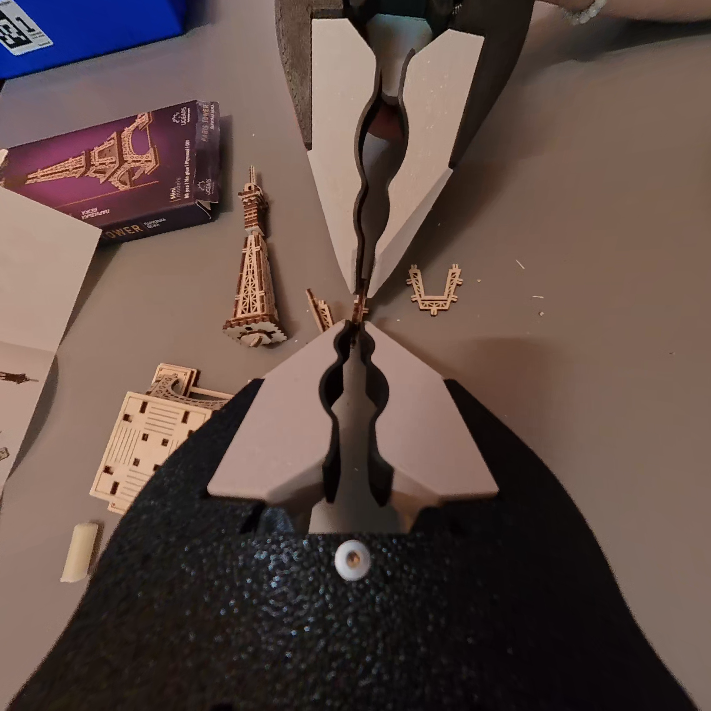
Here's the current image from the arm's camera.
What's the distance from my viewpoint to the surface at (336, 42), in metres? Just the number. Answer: 0.111
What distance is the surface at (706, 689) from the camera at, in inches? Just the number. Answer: 4.5
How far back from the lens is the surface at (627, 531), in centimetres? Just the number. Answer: 13.2
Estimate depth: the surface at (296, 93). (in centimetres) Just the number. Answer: 11.8
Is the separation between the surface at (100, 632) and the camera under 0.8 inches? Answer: no
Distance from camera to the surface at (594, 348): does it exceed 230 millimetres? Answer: no
